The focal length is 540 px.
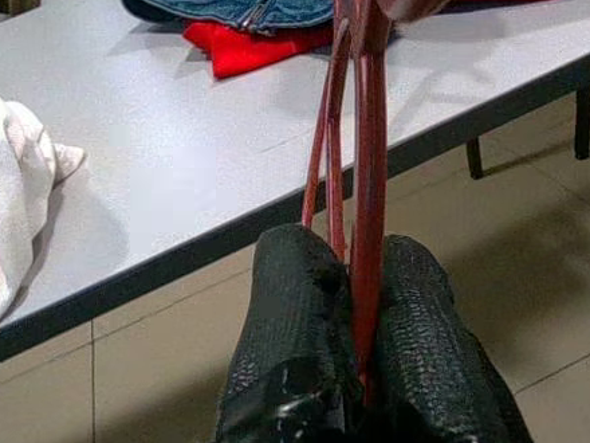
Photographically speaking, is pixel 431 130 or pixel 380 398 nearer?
pixel 380 398

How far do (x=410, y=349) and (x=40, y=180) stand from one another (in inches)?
9.30

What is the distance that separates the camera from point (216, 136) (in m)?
0.278

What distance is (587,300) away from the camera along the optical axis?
925mm

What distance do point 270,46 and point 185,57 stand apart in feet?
0.250

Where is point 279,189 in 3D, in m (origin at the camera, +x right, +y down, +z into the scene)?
(-0.007, -0.013, 0.227)

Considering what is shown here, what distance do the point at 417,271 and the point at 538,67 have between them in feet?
0.671

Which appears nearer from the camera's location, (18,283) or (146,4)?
(18,283)

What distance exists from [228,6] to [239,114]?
0.381ft

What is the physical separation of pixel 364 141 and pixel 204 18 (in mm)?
335

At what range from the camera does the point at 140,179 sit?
267 mm

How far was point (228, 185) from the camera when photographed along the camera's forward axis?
240 millimetres

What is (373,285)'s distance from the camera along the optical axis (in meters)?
0.072

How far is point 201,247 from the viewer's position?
0.719 ft

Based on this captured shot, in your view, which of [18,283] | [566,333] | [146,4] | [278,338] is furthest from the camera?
[566,333]

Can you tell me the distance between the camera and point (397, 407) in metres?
0.060

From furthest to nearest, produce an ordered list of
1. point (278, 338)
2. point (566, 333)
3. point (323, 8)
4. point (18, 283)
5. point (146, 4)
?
point (566, 333), point (146, 4), point (323, 8), point (18, 283), point (278, 338)

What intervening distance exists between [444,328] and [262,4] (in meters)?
0.316

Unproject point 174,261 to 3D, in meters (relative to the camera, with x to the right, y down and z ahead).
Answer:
(-0.049, 0.016, 0.219)

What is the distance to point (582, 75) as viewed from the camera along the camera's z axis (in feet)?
0.790

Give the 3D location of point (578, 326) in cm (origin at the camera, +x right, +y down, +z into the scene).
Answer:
(47.5, 17.7, 89.5)

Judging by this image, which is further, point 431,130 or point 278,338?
point 431,130

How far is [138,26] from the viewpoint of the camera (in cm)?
47.0
